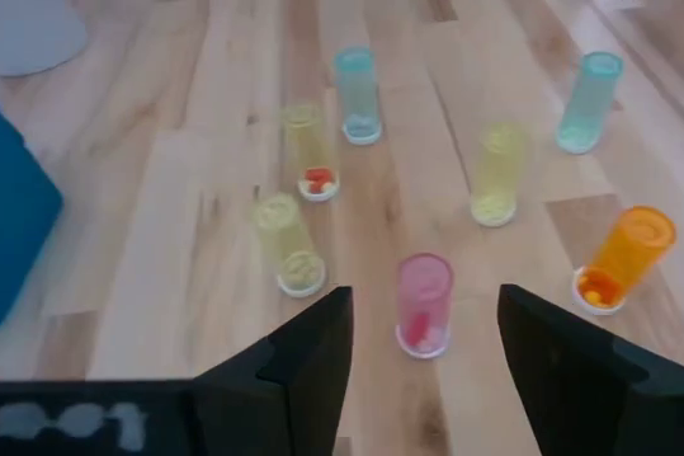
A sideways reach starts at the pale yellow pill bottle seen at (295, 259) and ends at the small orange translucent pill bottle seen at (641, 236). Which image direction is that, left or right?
right
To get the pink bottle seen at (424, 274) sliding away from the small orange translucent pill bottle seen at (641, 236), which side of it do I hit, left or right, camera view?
right
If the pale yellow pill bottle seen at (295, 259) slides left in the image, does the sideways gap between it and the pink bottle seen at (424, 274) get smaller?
no
